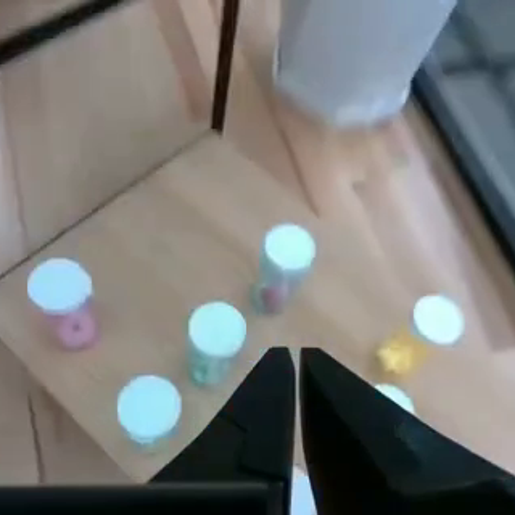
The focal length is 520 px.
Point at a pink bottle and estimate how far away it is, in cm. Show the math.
Pixel: (60, 288)
Edges: (47, 317), (92, 286)
Size in pixels = √((92 - 47)² + (317 - 286)²) = 55 px
True size ≈ 2.4 cm
Depth = focal length × true size / size in pixels = 520 × 2.4 / 55 = 22.7 cm
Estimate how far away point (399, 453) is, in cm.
6.4
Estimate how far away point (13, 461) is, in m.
0.293
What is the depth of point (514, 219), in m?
0.411
